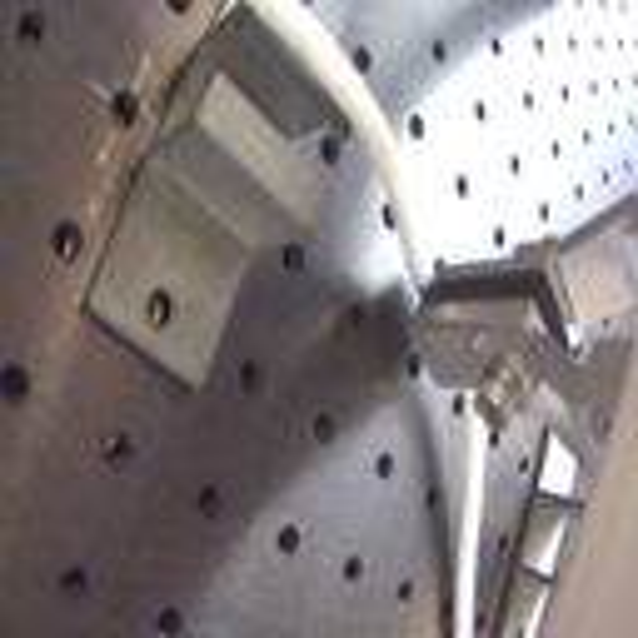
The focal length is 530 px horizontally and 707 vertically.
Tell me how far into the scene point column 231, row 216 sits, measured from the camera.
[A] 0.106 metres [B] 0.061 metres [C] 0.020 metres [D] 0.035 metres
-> A
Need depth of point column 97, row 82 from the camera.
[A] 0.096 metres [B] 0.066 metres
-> A
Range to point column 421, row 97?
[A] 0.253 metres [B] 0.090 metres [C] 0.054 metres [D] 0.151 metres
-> D
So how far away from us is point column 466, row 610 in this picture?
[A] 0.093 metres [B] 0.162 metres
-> B
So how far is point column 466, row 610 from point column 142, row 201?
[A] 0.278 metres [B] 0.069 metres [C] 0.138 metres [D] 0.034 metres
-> C
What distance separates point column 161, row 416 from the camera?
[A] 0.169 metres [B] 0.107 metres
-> B
